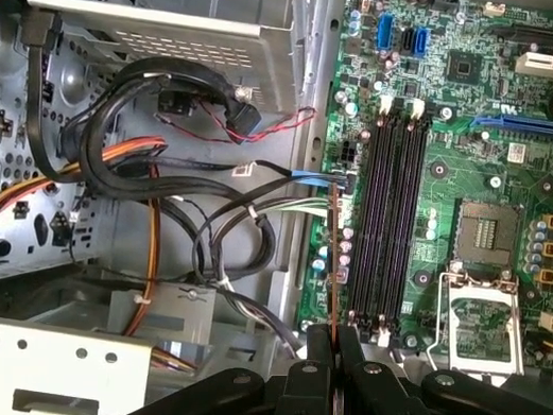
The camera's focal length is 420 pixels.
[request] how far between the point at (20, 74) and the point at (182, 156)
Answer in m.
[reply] 0.116 m
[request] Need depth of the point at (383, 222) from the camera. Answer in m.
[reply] 0.277 m
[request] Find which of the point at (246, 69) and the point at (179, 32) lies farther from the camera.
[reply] the point at (246, 69)
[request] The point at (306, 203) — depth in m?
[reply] 0.239 m
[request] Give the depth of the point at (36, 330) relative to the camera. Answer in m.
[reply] 0.145 m
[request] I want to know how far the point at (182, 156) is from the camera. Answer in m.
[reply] 0.304 m
